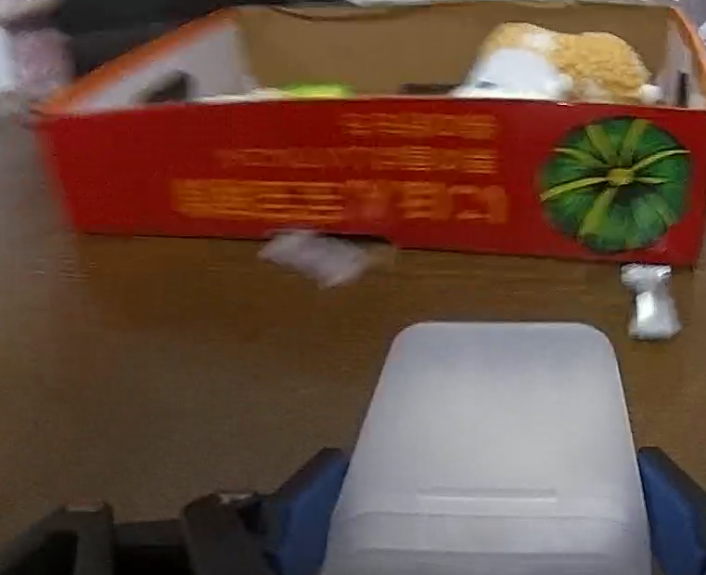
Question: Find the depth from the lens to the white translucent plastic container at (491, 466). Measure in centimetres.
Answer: Depth: 10.6 cm.

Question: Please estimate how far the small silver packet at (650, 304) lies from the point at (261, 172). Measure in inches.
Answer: Best guess: 6.7 in.

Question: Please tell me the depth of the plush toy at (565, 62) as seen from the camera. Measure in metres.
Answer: The depth is 0.368 m.

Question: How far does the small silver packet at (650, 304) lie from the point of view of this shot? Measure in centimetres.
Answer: The small silver packet at (650, 304) sits about 23.2 cm away.

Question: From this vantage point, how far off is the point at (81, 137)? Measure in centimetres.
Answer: The depth is 31.5 cm.

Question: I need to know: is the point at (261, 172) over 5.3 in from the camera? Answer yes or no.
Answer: yes

